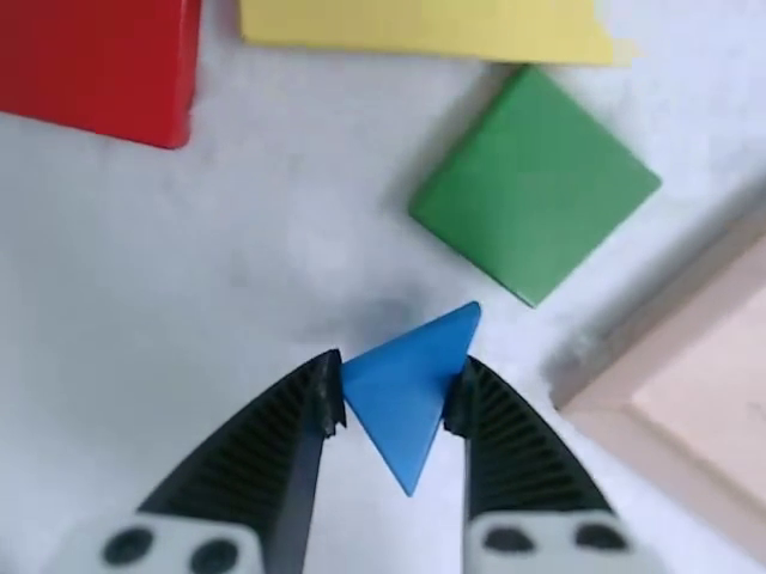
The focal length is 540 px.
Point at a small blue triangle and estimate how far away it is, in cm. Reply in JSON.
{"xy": [407, 396], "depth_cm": 11.8}
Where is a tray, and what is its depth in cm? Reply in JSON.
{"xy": [672, 394], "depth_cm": 13.8}
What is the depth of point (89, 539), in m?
0.071
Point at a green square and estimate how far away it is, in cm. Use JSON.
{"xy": [534, 199], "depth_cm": 11.1}
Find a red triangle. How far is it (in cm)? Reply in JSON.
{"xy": [96, 60], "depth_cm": 9.7}
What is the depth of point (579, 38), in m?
0.098
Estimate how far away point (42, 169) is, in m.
0.114
